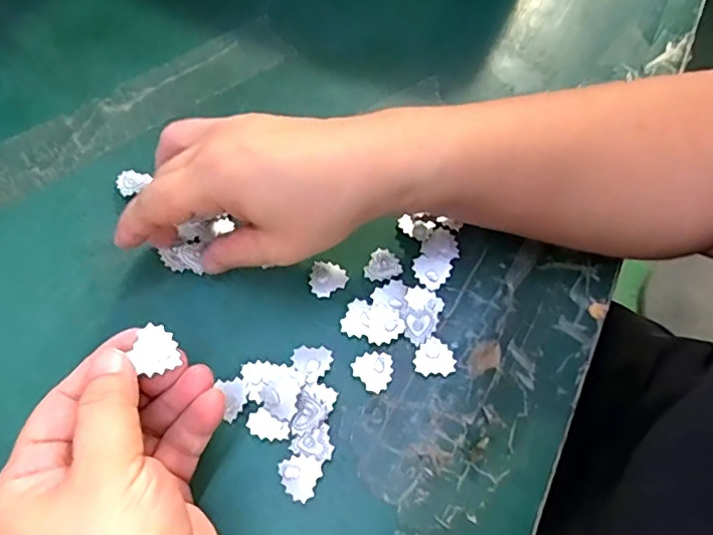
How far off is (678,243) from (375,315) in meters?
0.156

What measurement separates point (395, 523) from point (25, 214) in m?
0.265

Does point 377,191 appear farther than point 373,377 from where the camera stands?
No

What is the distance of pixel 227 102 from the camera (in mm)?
360

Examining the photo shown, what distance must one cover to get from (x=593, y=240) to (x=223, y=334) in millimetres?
196

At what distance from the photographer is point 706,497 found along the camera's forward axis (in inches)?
7.47

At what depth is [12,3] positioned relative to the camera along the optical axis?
1.313ft

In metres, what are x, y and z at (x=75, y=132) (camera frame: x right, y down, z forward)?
(-0.174, -0.084, 0.349)

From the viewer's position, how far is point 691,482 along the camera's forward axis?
0.649 feet

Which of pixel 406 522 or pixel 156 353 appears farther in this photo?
pixel 406 522

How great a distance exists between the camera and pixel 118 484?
0.580 ft

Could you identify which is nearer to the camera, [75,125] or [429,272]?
[429,272]

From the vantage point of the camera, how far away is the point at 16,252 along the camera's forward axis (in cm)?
31.7

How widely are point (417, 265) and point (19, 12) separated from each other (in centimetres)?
33.8

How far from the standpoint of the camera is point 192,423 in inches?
9.00

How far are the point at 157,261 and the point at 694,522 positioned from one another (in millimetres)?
264

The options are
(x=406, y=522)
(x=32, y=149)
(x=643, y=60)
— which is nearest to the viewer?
(x=406, y=522)

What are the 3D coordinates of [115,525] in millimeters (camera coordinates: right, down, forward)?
(-73, 78, 170)

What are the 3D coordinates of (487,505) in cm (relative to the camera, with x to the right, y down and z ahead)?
(5.9, 10.8, 26.2)

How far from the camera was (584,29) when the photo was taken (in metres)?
0.398

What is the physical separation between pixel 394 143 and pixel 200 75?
182 millimetres

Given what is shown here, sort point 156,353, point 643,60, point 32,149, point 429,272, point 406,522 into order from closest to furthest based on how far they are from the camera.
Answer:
point 156,353
point 406,522
point 429,272
point 32,149
point 643,60

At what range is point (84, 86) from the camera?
367 millimetres
